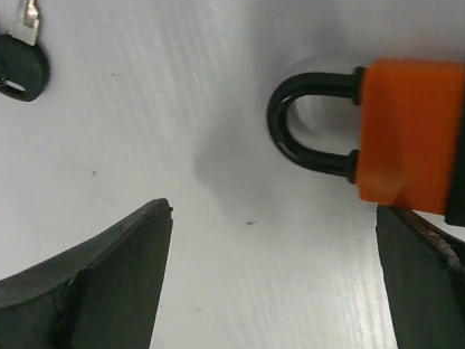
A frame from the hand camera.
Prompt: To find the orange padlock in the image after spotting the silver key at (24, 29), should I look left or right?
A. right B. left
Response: A. right

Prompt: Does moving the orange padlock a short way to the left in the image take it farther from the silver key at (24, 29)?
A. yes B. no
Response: B. no

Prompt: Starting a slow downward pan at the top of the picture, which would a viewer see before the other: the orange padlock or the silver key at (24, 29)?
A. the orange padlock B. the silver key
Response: B. the silver key

